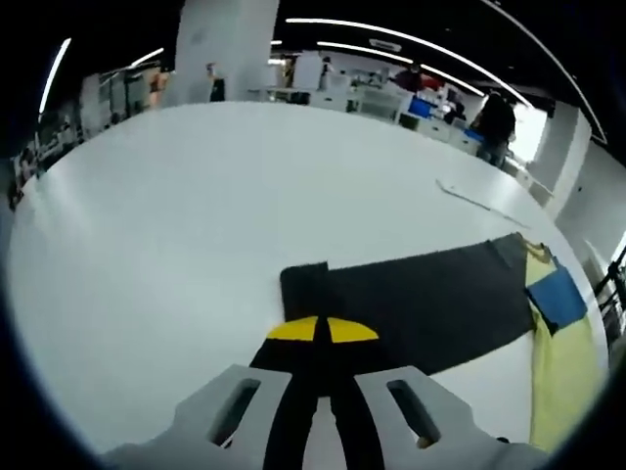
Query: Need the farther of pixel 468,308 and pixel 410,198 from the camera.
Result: The farther one is pixel 410,198.
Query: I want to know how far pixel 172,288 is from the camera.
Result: The camera is 12.7 cm from pixel 172,288.
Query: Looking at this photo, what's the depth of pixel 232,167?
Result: About 28.0 cm from the camera.
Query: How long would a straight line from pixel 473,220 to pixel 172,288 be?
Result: They're about 39.9 cm apart.
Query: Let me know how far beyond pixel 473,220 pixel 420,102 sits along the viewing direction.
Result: Pixel 420,102 is 144.7 cm farther back.
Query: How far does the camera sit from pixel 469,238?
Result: Somewhere near 23.3 cm.
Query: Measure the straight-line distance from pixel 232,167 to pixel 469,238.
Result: roughly 35.6 cm
